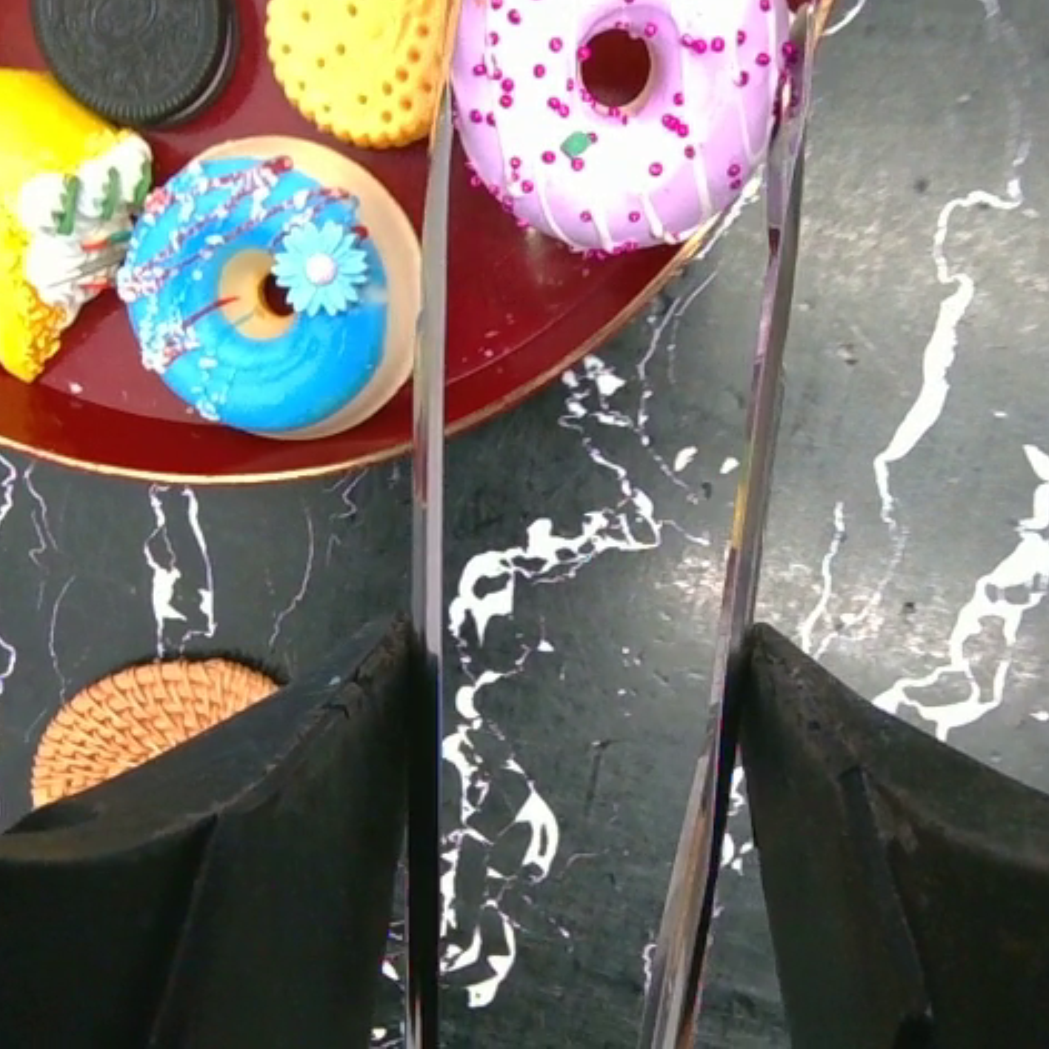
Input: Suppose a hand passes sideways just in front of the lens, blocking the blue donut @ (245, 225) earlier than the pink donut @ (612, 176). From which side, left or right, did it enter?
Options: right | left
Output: left
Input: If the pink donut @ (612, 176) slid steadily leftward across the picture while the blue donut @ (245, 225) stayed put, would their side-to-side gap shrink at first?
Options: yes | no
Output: yes
